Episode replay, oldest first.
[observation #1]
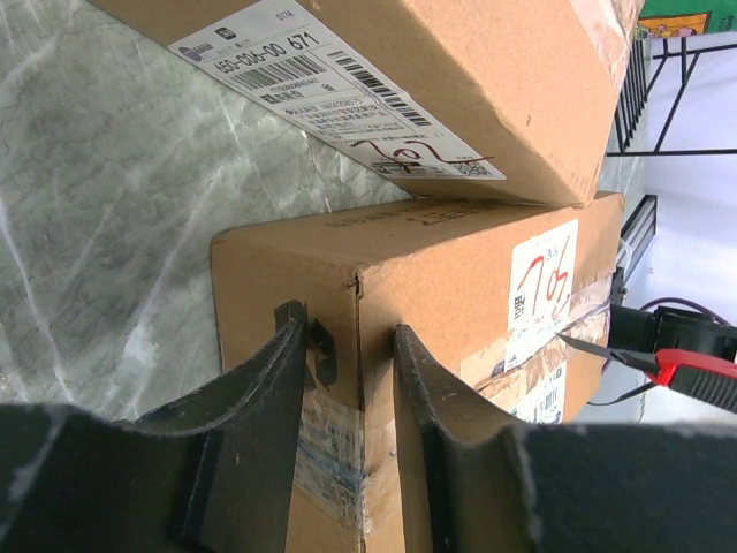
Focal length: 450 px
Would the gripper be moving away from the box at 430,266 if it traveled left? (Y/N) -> Y
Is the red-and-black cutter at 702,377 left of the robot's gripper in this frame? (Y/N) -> N
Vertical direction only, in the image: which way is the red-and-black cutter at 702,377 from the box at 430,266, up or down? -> down
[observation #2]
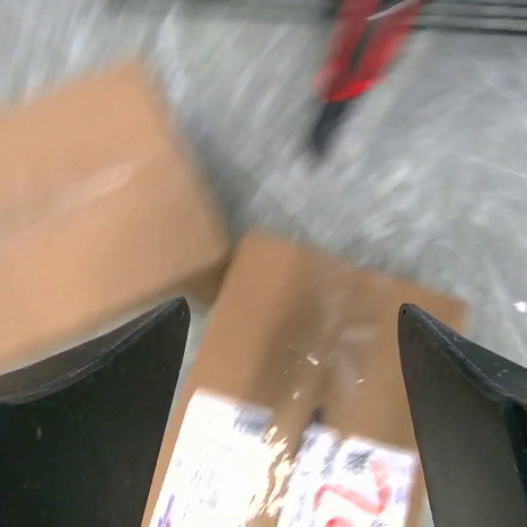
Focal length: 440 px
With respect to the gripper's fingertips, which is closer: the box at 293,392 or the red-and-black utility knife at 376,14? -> box
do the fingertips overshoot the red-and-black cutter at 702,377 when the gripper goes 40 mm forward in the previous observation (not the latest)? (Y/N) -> Y
